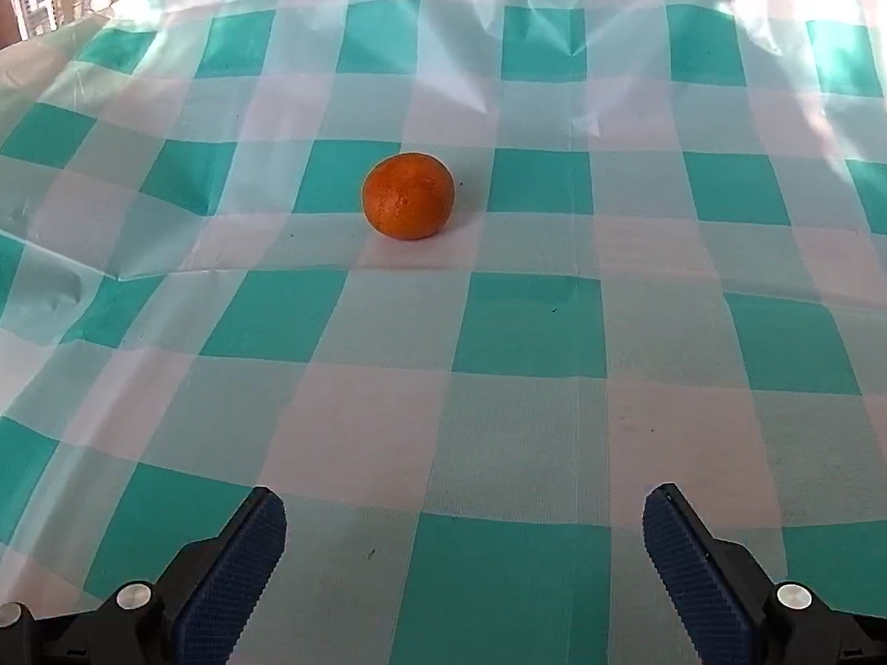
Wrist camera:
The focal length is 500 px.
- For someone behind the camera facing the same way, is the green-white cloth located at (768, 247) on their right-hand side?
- Yes
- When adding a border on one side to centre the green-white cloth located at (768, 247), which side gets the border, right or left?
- Right
